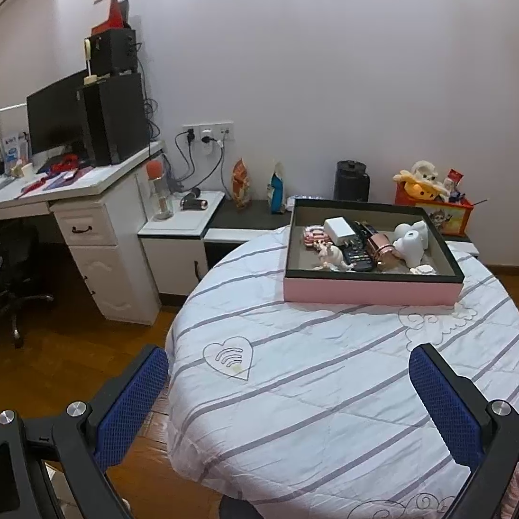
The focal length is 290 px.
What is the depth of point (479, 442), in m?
0.055
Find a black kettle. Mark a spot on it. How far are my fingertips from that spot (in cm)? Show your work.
Where the fingertips would meet: at (285, 338), depth ≈ 13.1 cm
Black kettle: at (352, 180), depth ≈ 116.3 cm
Ahead = object depth − fingertip depth = 116.3 − 13.1 = 103.2 cm
Right of the fingertips ≈ 27.8 cm
Down from the fingertips ≈ -37.4 cm
Distance = √(ahead² + right² + down²) = √(103.2² + 27.8² + (-37.4)²) = 113.2 cm
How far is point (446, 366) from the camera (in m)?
0.086
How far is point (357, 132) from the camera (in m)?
1.182
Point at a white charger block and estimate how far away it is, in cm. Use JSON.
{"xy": [339, 231], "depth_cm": 50.8}
